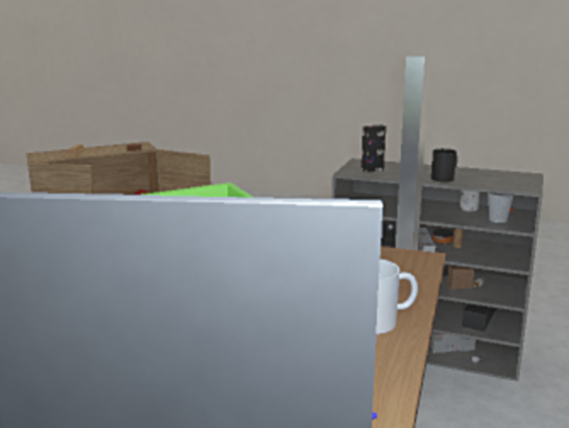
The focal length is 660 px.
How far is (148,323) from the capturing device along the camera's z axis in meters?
0.405

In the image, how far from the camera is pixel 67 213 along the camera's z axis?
15.20 inches

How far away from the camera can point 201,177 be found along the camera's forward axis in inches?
111.35

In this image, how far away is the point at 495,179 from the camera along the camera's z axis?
250.4 centimetres

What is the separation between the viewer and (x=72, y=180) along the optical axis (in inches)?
104.71

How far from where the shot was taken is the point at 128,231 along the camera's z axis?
0.387 metres

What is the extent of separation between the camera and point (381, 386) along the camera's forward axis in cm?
96.6
